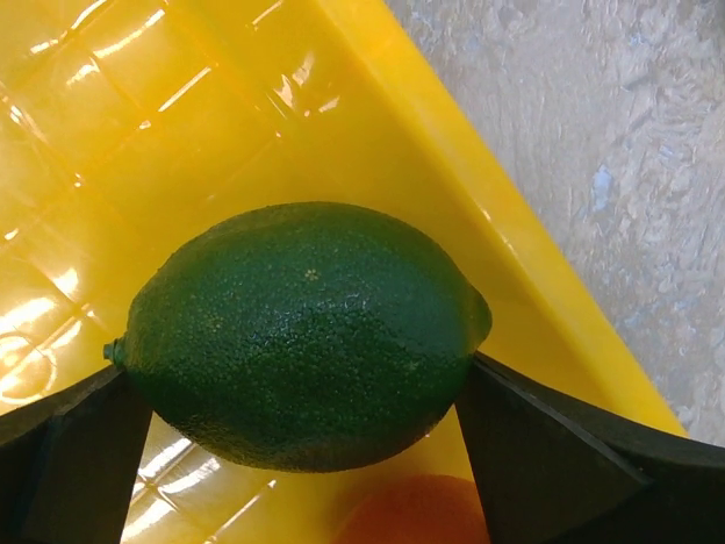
Measured from the camera, the green fruit is 10.2 cm away.
The green fruit is roughly 6.8 cm across.
